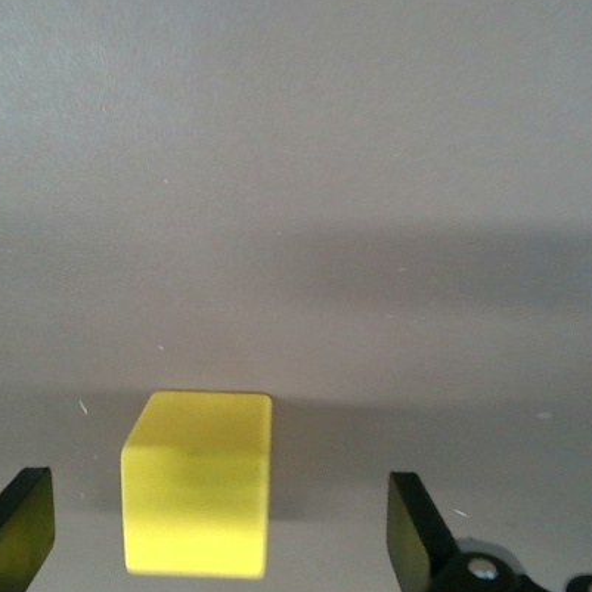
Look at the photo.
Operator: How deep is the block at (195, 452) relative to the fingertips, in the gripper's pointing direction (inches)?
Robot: 1.1
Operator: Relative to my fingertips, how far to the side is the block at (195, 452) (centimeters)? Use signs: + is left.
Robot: 1.2
